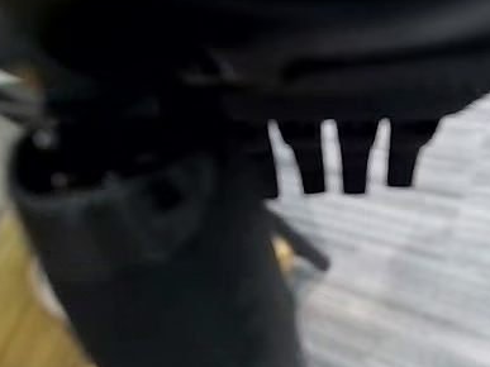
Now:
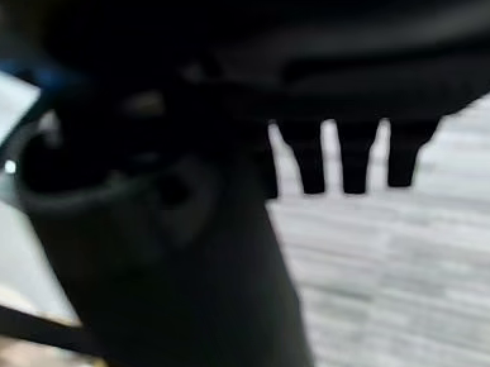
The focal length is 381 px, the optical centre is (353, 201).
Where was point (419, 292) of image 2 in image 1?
out of view
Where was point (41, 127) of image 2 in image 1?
on the gripper
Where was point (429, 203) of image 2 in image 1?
out of view
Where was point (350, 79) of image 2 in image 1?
on the gripper
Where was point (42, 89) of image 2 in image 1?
on the gripper
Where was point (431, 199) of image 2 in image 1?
out of view
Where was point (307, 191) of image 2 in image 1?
on the gripper
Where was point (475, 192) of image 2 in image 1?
out of view
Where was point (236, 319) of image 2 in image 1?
on the gripper
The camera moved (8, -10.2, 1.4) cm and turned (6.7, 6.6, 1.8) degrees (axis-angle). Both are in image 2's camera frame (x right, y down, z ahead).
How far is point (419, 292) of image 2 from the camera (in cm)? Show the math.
Match in image 1: out of view, so can't triangulate
Estimated depth ~ 62.5 cm
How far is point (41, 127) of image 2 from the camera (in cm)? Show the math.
Match in image 1: it moves with the camera, so can't triangulate
Estimated depth ~ 6.9 cm
